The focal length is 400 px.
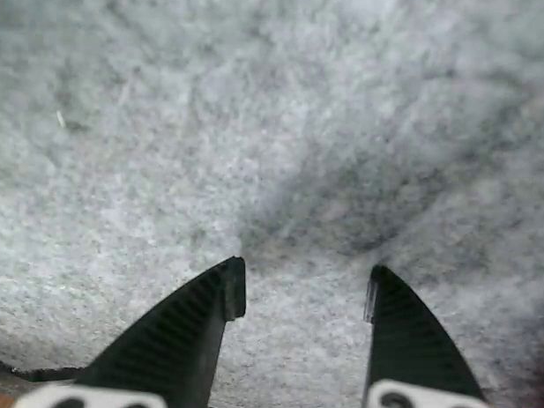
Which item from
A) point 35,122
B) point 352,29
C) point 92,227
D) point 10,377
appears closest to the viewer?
point 352,29

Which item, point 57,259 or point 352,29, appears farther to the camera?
point 57,259

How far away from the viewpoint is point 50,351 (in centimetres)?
18.1

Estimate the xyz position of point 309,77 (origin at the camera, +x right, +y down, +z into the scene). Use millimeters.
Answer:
(7, -24, 75)

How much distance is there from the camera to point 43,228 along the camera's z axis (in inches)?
4.69

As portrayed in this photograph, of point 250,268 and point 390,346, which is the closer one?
point 390,346

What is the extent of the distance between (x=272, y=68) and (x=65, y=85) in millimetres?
44

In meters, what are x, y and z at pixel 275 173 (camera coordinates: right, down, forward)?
(0.001, -0.007, 0.092)

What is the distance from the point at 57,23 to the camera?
75mm

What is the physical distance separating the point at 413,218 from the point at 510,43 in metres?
0.042

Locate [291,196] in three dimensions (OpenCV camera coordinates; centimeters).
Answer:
(0.5, -0.2, 9.6)

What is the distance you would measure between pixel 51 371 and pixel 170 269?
12.4 cm

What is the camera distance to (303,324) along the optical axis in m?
0.134

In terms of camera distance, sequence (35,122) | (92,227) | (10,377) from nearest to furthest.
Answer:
1. (35,122)
2. (92,227)
3. (10,377)

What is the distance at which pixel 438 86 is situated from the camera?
7.2 centimetres

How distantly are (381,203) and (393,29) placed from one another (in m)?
0.039

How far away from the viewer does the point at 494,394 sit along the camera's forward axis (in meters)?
0.147

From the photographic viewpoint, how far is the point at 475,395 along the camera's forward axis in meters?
0.075

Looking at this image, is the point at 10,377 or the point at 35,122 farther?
the point at 10,377

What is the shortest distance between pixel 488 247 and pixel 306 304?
5.5 centimetres

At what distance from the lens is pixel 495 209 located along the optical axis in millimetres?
89

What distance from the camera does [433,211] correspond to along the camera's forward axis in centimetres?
9.2

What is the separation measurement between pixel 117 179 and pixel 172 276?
39 millimetres
